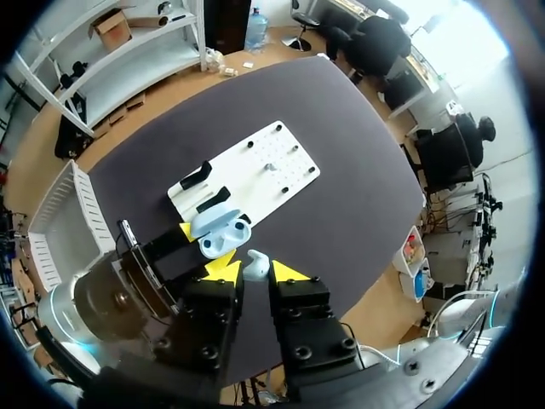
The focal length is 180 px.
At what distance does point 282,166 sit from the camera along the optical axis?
14.90 inches

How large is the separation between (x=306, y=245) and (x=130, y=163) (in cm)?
43.9

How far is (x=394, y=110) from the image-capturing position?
1561mm

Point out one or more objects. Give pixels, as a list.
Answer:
- earbud (256, 262)

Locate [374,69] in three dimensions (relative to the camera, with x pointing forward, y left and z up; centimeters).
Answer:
(100.1, -95.3, 109.8)

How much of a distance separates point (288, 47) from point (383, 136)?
176.8 centimetres

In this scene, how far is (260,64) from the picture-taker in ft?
4.358

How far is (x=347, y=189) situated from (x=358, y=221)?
8.3 centimetres

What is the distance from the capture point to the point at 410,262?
1.054m

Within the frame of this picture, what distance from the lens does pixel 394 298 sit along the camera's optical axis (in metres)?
1.125

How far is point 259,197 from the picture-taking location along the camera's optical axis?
360 mm

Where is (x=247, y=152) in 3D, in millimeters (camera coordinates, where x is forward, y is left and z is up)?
(370, 31, 96)

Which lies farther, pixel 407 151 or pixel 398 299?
pixel 407 151

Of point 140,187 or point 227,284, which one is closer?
point 227,284

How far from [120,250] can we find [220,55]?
160.3 centimetres

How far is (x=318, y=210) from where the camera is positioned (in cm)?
38.5

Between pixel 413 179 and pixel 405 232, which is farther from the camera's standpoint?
pixel 413 179

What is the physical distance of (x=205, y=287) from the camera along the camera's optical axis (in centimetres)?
8.0
